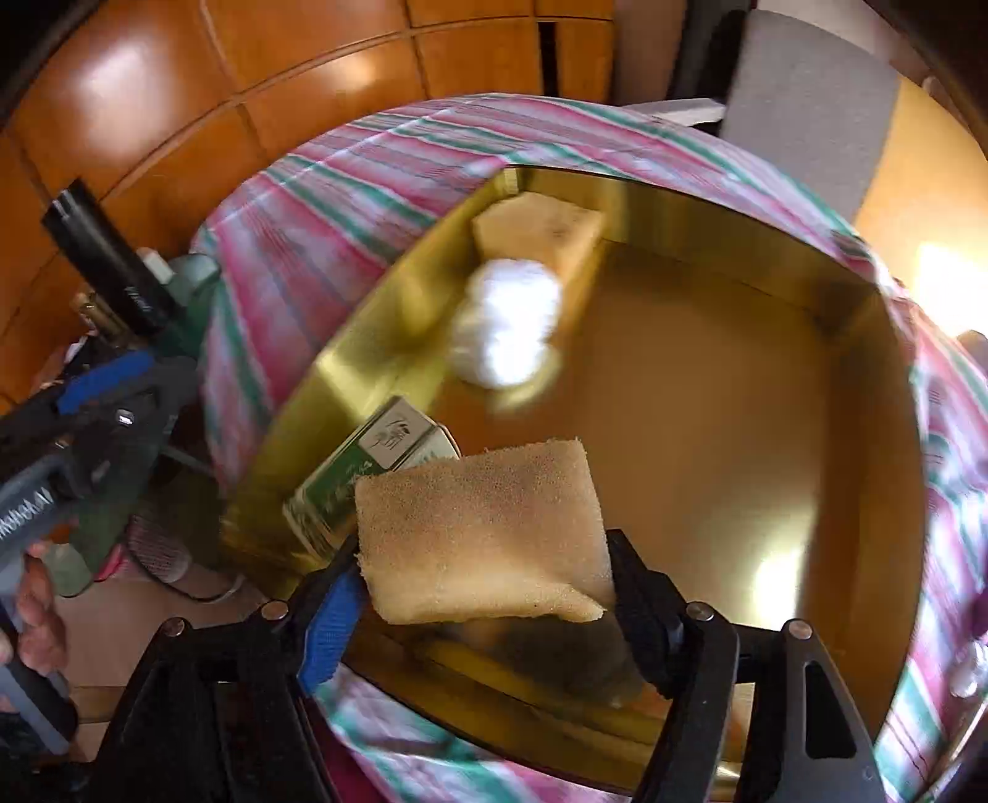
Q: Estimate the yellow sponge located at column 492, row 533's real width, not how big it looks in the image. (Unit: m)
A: about 0.04 m
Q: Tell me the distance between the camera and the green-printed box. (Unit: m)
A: about 0.14 m
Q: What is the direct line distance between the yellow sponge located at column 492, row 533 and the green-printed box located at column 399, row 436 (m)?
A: about 0.06 m
